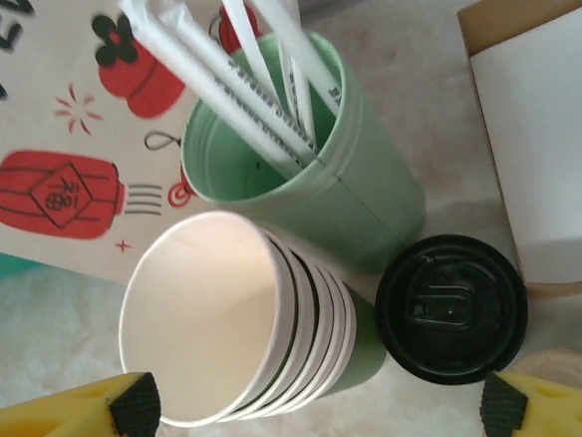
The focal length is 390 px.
If a cursor that belongs on the paper cup at 206,319 sat on the black lid at 450,306 instead, which way would it be off, left or right?

Right.

Fill the blank with right or left so the sentence is correct for the camera view: 'The gripper is not to the ___ of the black lid at 450,306.'

Right.

